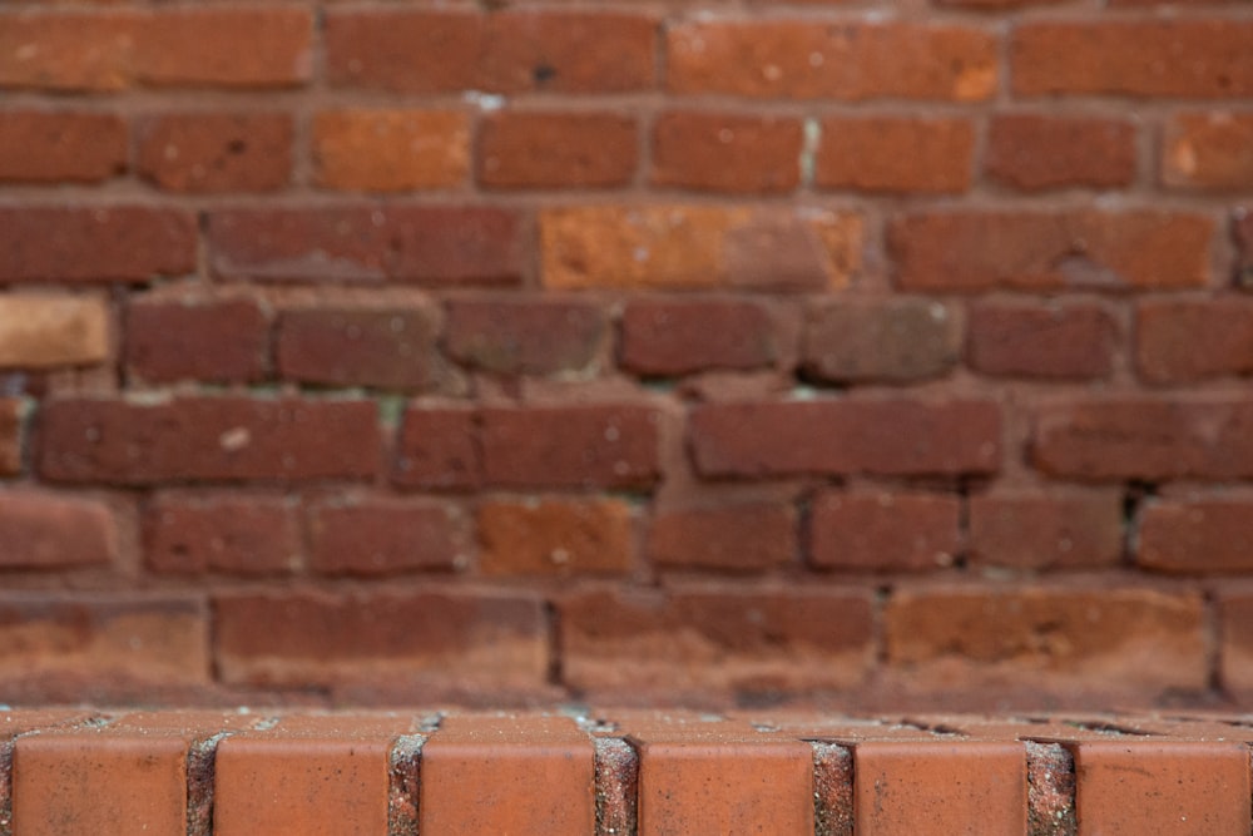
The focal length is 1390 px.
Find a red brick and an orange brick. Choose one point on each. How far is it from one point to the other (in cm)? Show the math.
Red brick: pixel (207, 440), depth ≈ 88.2 cm
Orange brick: pixel (391, 149), depth ≈ 89.4 cm
Gap across the image ≈ 21.9 cm
Depth gap = 89.4 - 88.2 = 1.2 cm
Distance = √(gap across the image² + depth gap²) = √(21.9² + 1.2²) = 21.9 cm
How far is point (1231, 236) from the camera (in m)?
0.897
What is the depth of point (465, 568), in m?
0.890
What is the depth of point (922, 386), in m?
0.898
